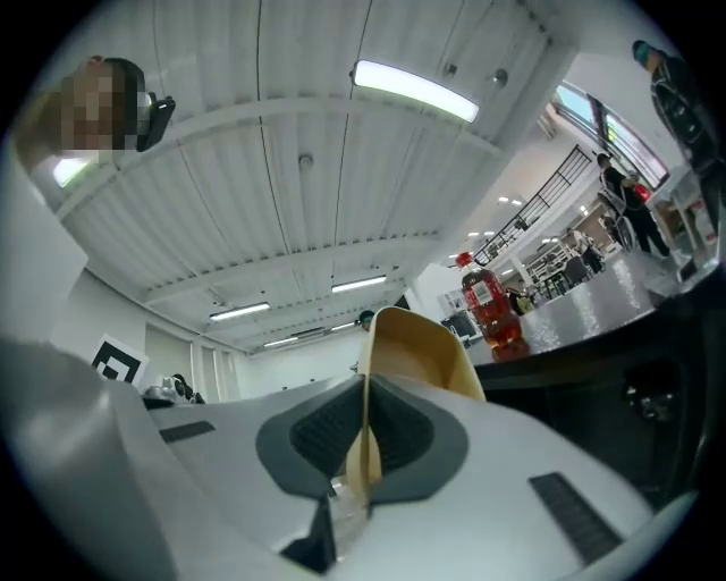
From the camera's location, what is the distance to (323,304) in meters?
4.28

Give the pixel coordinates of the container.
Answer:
(415, 361)

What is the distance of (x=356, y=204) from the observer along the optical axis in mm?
2114

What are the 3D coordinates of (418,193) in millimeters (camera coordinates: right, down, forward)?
(755, -1393, 2238)

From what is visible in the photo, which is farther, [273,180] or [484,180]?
[484,180]

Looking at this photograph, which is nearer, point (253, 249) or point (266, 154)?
point (266, 154)

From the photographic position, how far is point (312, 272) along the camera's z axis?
3102 mm

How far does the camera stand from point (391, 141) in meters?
1.45

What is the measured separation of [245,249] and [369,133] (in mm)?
2063

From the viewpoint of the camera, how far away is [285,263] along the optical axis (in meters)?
2.42

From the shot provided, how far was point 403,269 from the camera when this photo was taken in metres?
4.29

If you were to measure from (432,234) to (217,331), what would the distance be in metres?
5.55

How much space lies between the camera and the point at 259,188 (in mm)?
1432

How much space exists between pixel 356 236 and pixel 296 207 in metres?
1.10

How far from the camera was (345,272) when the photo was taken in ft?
11.64

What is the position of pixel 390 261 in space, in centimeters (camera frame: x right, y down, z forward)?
(55.6, -62.3, 376.9)

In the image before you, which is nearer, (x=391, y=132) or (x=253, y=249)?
(x=391, y=132)

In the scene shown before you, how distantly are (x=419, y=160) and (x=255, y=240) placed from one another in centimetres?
229.8
